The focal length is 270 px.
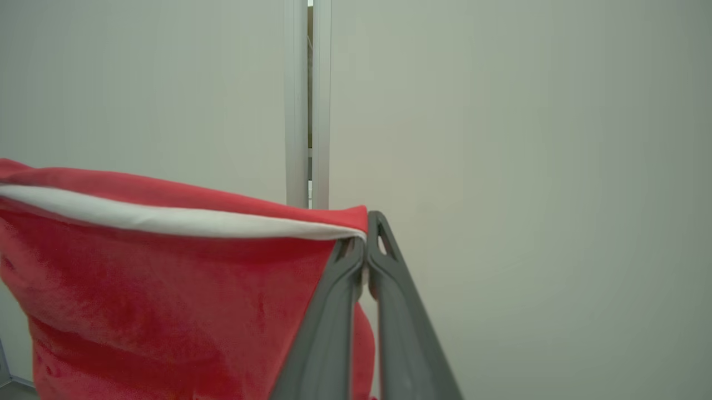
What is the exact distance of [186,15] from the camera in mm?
513

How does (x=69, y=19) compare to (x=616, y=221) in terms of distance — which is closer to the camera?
(x=616, y=221)

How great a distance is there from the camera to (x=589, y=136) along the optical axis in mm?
379

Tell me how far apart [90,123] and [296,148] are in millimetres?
459

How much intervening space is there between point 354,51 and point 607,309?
22.13 inches

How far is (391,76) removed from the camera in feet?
1.444

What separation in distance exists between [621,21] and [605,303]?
402 millimetres

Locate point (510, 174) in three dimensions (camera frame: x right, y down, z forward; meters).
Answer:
(0.231, -0.038, 0.412)

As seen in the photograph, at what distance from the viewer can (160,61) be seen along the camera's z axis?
0.525m

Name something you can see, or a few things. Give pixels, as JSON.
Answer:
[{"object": "garment", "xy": [167, 299]}]

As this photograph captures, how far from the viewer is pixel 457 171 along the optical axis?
0.428 metres

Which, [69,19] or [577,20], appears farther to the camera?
[69,19]

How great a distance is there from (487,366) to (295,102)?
1.854 feet

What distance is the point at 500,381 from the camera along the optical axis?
0.458 m

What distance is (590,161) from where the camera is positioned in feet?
1.260

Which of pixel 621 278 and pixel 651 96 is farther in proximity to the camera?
pixel 621 278

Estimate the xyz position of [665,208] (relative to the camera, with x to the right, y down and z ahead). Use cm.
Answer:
(44.6, 1.3, 38.0)

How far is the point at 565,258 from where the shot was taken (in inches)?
16.14
